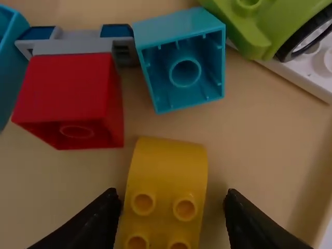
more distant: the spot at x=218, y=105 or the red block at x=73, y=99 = the spot at x=218, y=105
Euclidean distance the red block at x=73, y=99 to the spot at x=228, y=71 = 7 cm
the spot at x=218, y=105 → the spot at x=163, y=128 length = 3 cm
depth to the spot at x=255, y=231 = 6 cm
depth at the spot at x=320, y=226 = 9 cm
